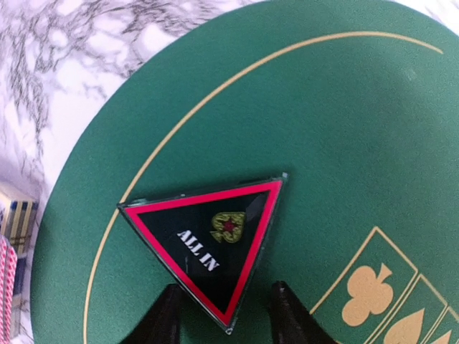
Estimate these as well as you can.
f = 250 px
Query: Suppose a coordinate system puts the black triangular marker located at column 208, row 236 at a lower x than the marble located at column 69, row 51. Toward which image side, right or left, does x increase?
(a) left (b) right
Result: a
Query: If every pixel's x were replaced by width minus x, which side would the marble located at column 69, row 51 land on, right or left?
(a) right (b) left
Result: a
